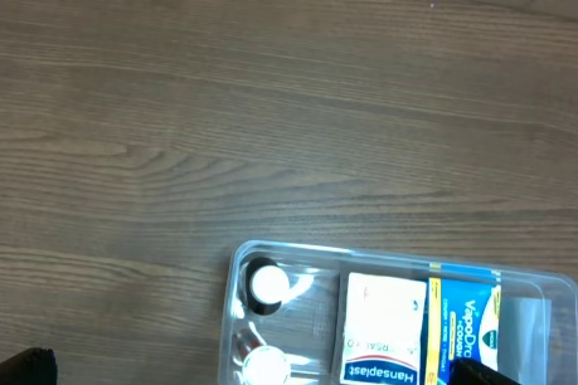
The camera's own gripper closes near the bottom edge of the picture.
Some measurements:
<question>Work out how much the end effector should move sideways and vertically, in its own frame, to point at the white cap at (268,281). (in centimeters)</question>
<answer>right by 1.5, down by 10.6</answer>
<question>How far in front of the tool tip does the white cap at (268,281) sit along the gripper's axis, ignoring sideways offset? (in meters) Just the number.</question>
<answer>0.198</answer>
